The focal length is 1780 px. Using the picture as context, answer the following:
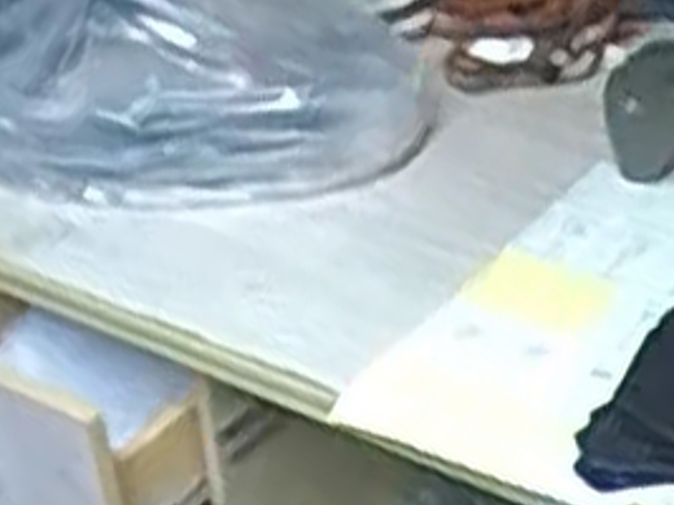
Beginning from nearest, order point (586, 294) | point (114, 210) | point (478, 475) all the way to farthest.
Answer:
1. point (478, 475)
2. point (586, 294)
3. point (114, 210)

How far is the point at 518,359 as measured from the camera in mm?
1132

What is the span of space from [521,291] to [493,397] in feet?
0.362

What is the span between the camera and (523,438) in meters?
1.082

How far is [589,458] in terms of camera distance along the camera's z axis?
1025mm

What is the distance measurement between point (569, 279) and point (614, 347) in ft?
0.264

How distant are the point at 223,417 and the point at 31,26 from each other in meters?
0.370

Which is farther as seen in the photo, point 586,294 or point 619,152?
point 619,152

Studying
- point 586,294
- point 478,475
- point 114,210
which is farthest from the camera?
point 114,210

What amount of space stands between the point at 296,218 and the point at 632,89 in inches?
11.35

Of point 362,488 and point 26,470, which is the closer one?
point 26,470

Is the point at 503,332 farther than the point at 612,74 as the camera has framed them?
No

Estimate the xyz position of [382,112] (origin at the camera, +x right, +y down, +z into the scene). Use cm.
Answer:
(3.4, -10.4, 132.4)

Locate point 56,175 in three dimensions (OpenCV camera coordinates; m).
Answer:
(-0.205, -0.057, 1.336)

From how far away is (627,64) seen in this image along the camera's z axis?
4.665 ft

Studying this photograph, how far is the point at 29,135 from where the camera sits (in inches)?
52.83

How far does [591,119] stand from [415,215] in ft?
0.571

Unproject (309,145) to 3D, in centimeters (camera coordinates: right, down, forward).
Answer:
(-2.0, -7.8, 131.3)

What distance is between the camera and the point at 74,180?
1.333m

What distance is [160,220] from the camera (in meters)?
1.314

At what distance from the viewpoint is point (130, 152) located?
1308mm

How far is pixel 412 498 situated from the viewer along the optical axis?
1489mm

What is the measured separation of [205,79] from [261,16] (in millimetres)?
67
